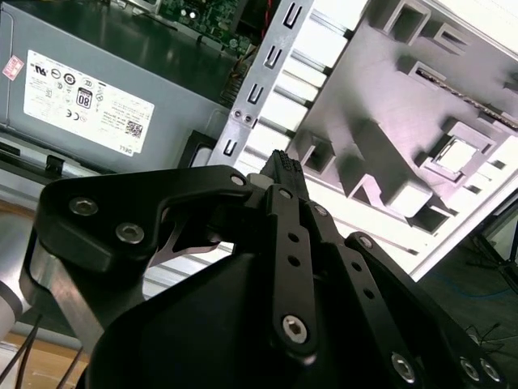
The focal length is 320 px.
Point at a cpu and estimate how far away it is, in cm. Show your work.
Location: (457, 155)
Edges: (446, 168), (464, 143)
Size in pixels = √((464 − 446)² + (168 − 143)²) = 31 px
True size ≈ 3.3 cm
Distance = focal length × true size / size in pixels = 320 × 3.3 / 31 = 34.1 cm
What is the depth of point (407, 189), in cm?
24.2
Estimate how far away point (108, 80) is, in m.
0.20
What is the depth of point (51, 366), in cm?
73.3
